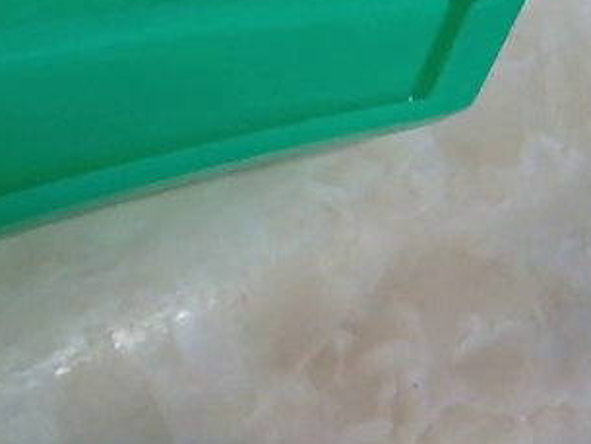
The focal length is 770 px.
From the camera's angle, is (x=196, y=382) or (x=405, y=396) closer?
(x=196, y=382)

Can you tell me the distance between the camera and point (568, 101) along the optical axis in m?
0.229

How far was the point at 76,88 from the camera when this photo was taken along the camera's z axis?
9.4cm

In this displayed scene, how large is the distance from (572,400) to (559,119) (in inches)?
3.07

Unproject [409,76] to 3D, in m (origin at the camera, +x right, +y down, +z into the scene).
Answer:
(0.020, -0.025, 0.141)

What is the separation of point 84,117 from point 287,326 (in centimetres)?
7.6

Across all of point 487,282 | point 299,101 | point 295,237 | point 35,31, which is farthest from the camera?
point 487,282

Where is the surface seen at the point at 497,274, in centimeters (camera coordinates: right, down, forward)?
(5.1, 1.4, 19.9)

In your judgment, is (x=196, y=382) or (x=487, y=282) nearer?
(x=196, y=382)

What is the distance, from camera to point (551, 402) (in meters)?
0.203

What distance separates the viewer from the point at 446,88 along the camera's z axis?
0.147 meters

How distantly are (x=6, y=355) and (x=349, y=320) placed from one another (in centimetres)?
7.5

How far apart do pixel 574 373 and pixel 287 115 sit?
0.423ft

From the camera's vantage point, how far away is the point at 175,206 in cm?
14.9

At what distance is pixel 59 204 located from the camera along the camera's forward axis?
103mm

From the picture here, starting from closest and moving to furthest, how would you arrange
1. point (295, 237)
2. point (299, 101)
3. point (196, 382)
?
point (299, 101) → point (196, 382) → point (295, 237)

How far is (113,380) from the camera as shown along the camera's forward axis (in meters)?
0.135

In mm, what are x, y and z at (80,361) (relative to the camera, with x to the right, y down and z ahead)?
(-38, 25, 132)

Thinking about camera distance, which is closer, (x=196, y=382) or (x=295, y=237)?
(x=196, y=382)

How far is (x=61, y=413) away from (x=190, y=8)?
7.1 centimetres

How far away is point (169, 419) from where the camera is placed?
140 mm

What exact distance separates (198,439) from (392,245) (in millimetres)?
66

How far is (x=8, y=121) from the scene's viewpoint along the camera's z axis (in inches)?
3.52
